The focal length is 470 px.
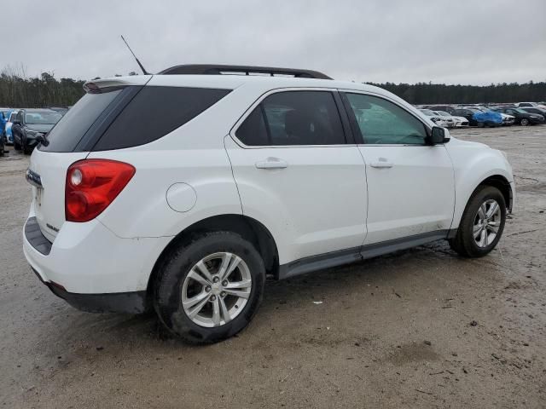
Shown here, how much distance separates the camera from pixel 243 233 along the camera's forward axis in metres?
3.36

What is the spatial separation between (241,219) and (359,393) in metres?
1.35

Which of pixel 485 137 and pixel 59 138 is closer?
pixel 59 138

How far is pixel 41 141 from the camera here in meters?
3.52

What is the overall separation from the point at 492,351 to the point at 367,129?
75.2 inches

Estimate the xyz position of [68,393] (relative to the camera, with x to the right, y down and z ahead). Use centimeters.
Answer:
(-119, 110, 271)

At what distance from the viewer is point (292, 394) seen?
267cm

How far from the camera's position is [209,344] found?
320cm

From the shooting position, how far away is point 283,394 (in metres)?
2.68

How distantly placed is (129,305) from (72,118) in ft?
4.63

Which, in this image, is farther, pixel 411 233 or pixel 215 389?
pixel 411 233

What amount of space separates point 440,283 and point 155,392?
2.71 m

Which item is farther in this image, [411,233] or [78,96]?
[78,96]

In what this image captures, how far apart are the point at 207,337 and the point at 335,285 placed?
1.53 meters

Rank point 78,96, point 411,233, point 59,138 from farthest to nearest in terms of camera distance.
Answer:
1. point 78,96
2. point 411,233
3. point 59,138

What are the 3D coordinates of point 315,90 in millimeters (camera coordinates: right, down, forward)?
(334, -901, 3684)

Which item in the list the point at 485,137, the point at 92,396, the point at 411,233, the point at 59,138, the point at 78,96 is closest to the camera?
the point at 92,396

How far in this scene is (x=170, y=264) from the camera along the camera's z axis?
115 inches

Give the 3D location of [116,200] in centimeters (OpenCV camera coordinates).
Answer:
(-91, -2, 272)

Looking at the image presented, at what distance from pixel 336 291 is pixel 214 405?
179cm

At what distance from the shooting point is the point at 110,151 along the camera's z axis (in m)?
2.79

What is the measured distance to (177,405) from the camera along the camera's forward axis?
2605 mm

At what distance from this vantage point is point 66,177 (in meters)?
2.79
